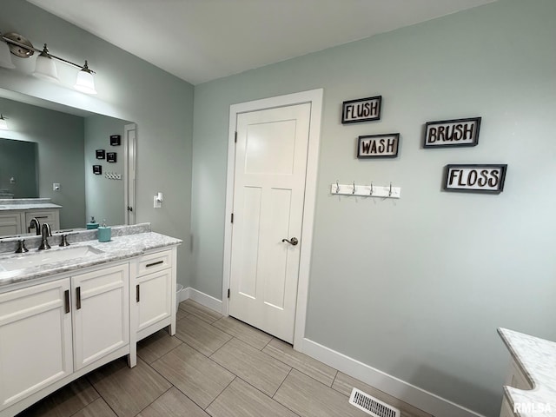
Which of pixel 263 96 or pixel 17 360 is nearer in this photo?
pixel 17 360

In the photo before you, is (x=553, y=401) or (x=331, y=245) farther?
(x=331, y=245)

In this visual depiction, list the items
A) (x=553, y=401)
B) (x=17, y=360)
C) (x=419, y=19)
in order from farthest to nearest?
1. (x=419, y=19)
2. (x=17, y=360)
3. (x=553, y=401)

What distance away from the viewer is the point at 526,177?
1.19 meters

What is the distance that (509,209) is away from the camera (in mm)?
1232

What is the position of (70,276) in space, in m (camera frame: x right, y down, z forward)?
(-1.25, 0.41, 1.29)

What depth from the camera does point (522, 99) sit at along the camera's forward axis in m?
1.19

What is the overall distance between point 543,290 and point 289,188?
1682 millimetres

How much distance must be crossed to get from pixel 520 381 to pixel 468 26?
181 cm

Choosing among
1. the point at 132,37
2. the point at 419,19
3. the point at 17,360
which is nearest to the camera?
the point at 17,360

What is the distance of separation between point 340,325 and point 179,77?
2938 mm

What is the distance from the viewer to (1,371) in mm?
1077

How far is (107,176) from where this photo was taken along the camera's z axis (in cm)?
195

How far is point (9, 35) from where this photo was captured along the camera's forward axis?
132cm

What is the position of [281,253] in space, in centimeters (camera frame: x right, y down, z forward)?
(4, 42, 203)

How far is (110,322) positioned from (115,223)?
0.89 meters

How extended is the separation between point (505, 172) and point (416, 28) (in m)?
1.07

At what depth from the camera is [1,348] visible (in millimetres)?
1074

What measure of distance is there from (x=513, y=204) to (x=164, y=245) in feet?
7.95

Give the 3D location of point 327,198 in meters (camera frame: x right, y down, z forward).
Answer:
(0.40, -0.08, 1.77)

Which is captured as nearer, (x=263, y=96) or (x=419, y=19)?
(x=419, y=19)

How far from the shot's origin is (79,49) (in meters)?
1.65

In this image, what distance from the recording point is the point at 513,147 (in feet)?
3.97
